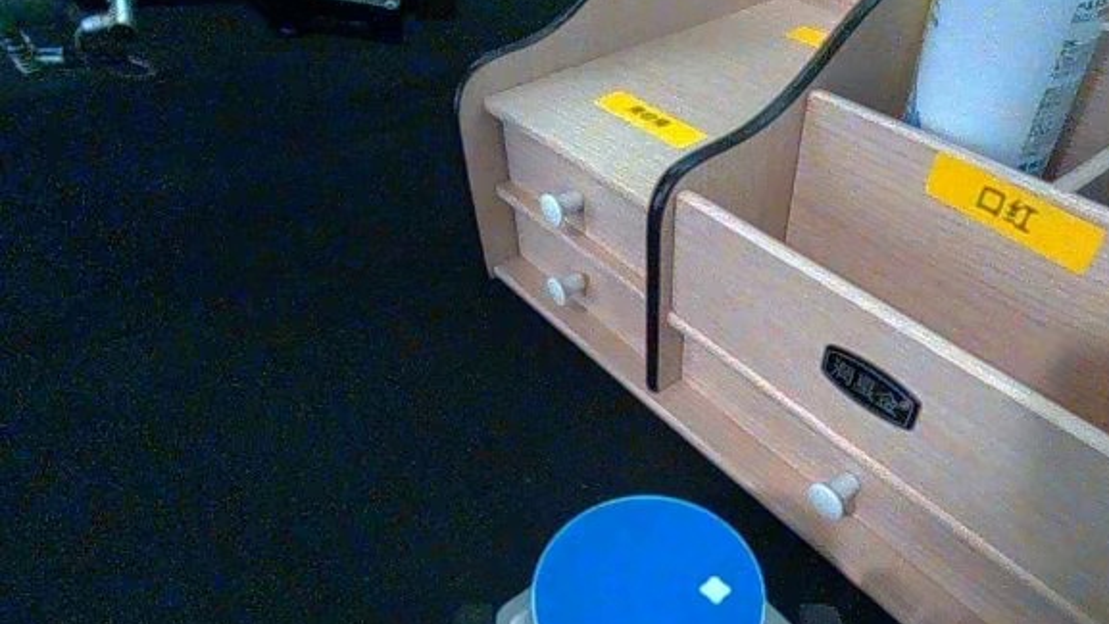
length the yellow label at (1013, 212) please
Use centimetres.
I'd guess 5 centimeters.
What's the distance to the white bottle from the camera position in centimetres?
19 centimeters, roughly.
